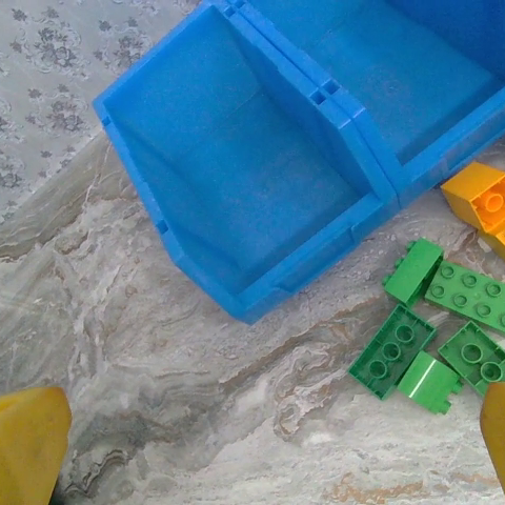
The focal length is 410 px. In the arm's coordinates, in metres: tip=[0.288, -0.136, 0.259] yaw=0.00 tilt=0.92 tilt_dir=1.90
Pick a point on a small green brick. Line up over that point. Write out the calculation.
Small green brick: at (470, 352)
Going straight down, the gripper lands at: (402, 423)
Gap right in the picture ≈ 0.052 m
Gap up in the picture ≈ 0.044 m
Picture right, in the arm's axes = (cos(yaw), sin(yaw)) = (cos(0.00), sin(0.00)) = (1.000, 0.000)
Picture up, in the arm's axes = (-sin(yaw), cos(yaw)) = (0.000, 1.000)
Move = gap right * picture right + gap up * picture up = 0.052 * (1.000, 0.000) + 0.044 * (0.000, 1.000) = (0.052, 0.044) m
Goal = tip + move = (0.288, -0.136) + (0.052, 0.044) = (0.340, -0.092) m
Distance to move = sqrt(0.052^2 + 0.044^2) = 0.068 m
Lined up before moving (within 0.02 m)? 0.068 >= 0.02, so no
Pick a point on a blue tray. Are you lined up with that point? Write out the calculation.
Blue tray: at (260, 183)
Going straight down, the gripper lands at: (402, 423)
Gap right in the picture ≈ -0.109 m
Gap up in the picture ≈ 0.220 m
Picture right, in the arm's axes = (cos(yaw), sin(yaw)) = (cos(0.00), sin(0.00)) = (1.000, 0.000)
Picture up, in the arm's axes = (-sin(yaw), cos(yaw)) = (0.000, 1.000)
Move = gap right * picture right + gap up * picture up = -0.109 * (1.000, 0.000) + 0.220 * (0.000, 1.000) = (-0.109, 0.220) m
Goal = tip + move = (0.288, -0.136) + (-0.109, 0.220) = (0.179, 0.084) m
Distance to move = sqrt((-0.109)^2 + 0.220^2) = 0.246 m
Lined up (within 0.02 m)? 0.246 >= 0.02, so no
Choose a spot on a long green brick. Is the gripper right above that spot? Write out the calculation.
Long green brick: at (407, 283)
Going straight down, the gripper lands at: (402, 423)
Gap right in the picture ≈ 0.018 m
Gap up in the picture ≈ 0.092 m
Picture right, in the arm's axes = (cos(yaw), sin(yaw)) = (cos(0.00), sin(0.00)) = (1.000, 0.000)
Picture up, in the arm's axes = (-sin(yaw), cos(yaw)) = (0.000, 1.000)
Move = gap right * picture right + gap up * picture up = 0.018 * (1.000, 0.000) + 0.092 * (0.000, 1.000) = (0.018, 0.092) m
Goal = tip + move = (0.288, -0.136) + (0.018, 0.092) = (0.306, -0.044) m
Distance to move = sqrt(0.018^2 + 0.092^2) = 0.094 m
Lined up (within 0.02 m)? 0.094 >= 0.02, so no
